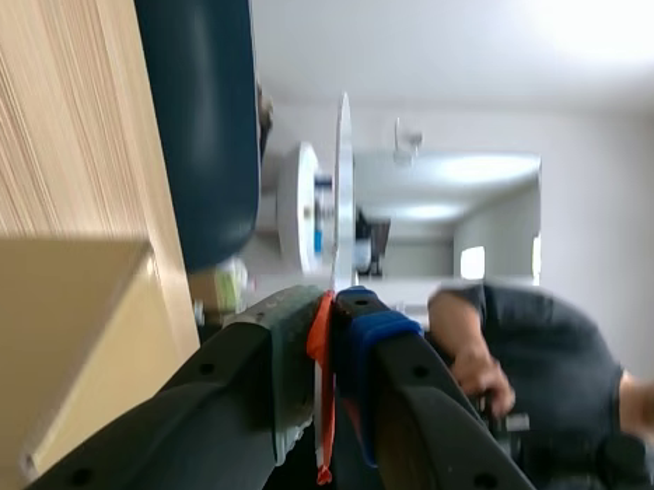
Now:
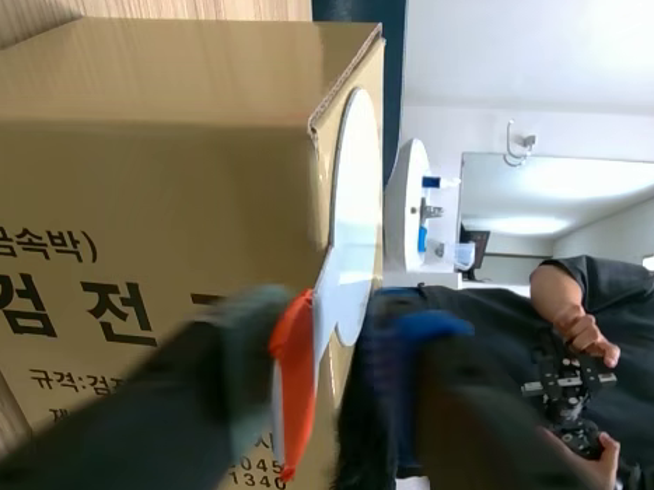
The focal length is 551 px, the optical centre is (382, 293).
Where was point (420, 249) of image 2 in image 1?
[317, 252]
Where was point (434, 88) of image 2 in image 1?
[319, 90]
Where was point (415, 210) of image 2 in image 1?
[308, 213]
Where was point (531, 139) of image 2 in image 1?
[418, 136]
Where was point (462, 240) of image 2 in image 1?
[359, 239]
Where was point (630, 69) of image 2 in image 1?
[504, 70]
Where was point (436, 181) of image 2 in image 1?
[328, 183]
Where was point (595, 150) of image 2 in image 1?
[478, 146]
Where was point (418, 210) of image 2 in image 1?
[311, 213]
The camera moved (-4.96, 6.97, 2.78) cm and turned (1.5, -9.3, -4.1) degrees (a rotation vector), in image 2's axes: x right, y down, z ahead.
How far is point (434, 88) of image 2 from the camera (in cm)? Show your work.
In image 1: (319, 90)
Lens distortion: small
Without the rotation = (319, 90) rotated by (-1.5, 9.3, 4.1) degrees = (423, 106)
Disparity in y = 106 - 88 = 18 px
Pixels from centre = 106 - 293 = -187 px
Depth = (focal length × move down - pixels from centre × move ahead) / disparity = (551 × 6.97 - (-187) × 2.78) / 18 = (3840.47 - (-519.86)) / 18 = 4360.33 / 18 = 242.2 cm
